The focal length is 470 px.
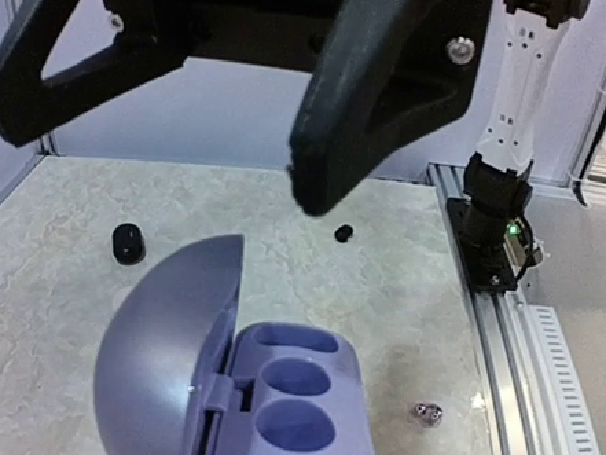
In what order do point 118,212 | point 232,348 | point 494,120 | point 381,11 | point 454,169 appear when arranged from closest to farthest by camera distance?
point 381,11, point 232,348, point 494,120, point 118,212, point 454,169

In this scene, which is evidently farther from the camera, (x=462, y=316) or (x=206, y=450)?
(x=462, y=316)

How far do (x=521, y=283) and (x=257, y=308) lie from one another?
352 mm

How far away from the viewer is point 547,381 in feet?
1.49

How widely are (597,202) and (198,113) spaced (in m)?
0.75

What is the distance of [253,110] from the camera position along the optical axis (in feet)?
2.50

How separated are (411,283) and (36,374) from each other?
0.45 metres

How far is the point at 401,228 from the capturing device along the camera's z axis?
66.0 cm

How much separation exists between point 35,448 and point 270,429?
16.12 inches

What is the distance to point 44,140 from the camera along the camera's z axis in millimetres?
812

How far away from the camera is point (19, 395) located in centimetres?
39.7

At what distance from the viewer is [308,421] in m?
0.08

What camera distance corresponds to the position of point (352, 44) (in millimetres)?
66

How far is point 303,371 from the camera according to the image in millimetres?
91

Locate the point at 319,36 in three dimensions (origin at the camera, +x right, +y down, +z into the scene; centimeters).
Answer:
(0.5, -5.6, 13.0)

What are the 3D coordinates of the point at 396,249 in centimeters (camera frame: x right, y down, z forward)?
(12.6, 2.9, 62.5)

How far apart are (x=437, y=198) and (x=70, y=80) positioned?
68.6cm

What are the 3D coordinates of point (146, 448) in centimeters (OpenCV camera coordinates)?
(-2.3, 3.3, 6.2)

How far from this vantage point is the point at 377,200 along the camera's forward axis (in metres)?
0.72

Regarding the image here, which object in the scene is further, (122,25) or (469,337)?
(469,337)

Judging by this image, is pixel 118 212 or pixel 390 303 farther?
pixel 118 212

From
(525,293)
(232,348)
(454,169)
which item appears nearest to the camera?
(232,348)

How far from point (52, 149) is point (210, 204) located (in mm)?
410
